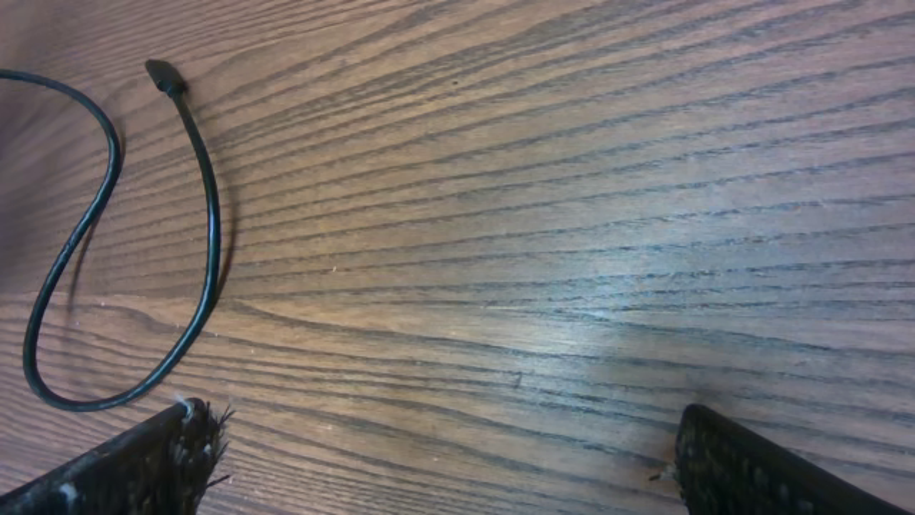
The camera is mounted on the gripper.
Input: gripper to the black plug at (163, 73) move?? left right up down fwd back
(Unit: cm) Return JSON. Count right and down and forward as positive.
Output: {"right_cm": -14.8, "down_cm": -5.8, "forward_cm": 17.7}
